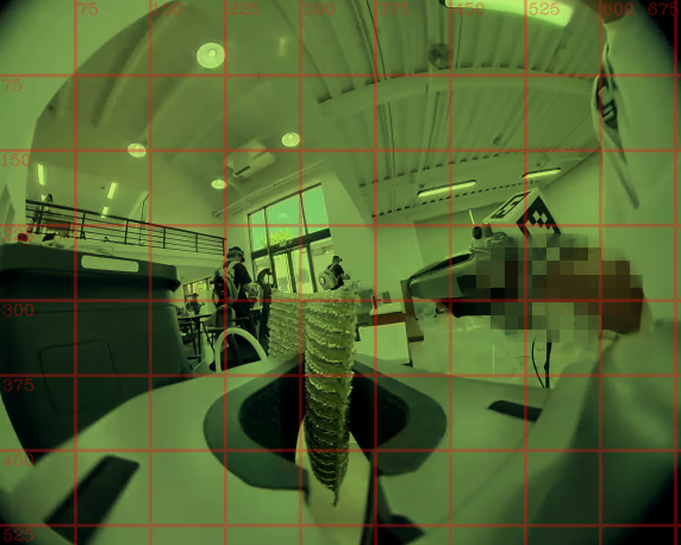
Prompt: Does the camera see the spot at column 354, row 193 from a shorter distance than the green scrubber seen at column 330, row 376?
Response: no

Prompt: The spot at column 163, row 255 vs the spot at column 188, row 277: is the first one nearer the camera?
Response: yes

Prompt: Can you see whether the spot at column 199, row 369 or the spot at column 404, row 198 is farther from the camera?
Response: the spot at column 404, row 198

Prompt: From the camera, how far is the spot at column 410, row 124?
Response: 6 ft

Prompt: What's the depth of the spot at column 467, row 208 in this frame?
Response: 14 ft

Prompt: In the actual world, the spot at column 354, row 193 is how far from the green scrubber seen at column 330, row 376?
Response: 10 ft

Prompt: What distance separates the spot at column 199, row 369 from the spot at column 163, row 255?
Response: 13 ft

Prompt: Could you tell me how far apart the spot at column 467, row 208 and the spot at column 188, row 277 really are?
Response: 28 ft

